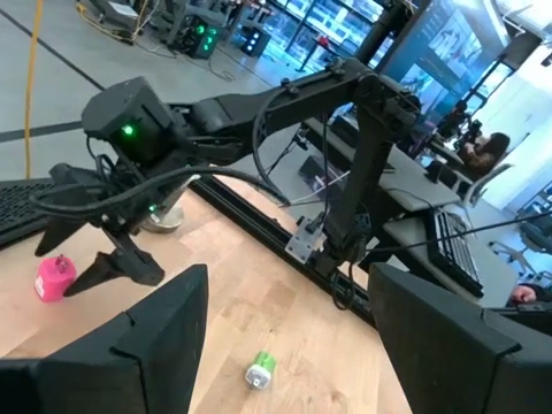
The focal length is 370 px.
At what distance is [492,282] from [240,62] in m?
5.030

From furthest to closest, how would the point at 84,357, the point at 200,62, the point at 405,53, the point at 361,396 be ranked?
the point at 200,62 → the point at 405,53 → the point at 361,396 → the point at 84,357

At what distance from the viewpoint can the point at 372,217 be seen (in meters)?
1.087

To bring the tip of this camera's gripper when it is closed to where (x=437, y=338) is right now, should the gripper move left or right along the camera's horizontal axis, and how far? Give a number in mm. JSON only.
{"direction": "right", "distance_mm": 29}

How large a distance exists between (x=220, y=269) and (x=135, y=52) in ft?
12.677

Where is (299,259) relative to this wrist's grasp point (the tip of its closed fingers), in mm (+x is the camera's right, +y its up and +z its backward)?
(42, -83, -632)

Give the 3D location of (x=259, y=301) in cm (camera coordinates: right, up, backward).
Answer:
(-2.9, -15.7, -61.4)

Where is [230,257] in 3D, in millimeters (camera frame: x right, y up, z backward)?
(-82, -89, -660)

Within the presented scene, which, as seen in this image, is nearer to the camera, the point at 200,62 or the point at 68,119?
the point at 68,119

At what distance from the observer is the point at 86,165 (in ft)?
6.677

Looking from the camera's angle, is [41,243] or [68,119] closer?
[41,243]

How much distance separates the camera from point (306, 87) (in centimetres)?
44.5

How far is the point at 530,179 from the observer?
487.3 cm

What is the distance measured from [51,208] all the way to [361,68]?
38.2 cm

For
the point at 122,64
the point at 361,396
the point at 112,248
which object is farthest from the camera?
the point at 122,64

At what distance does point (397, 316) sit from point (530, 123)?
5721 mm

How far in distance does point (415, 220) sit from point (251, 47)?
4.963 meters

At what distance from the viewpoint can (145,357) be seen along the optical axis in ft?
0.195

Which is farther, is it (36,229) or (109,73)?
(109,73)

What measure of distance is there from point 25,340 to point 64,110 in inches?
92.77

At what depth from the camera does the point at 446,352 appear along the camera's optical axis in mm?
72

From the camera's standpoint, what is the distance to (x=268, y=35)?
533.6 cm

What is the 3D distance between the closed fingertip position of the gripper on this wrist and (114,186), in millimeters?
313

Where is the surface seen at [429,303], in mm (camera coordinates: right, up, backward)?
(32, -20, -79)

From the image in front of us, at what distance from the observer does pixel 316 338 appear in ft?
2.041

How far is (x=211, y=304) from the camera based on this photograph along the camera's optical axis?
1.799 feet

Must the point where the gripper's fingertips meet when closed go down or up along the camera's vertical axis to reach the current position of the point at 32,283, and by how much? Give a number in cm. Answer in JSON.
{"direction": "down", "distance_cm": 6.9}
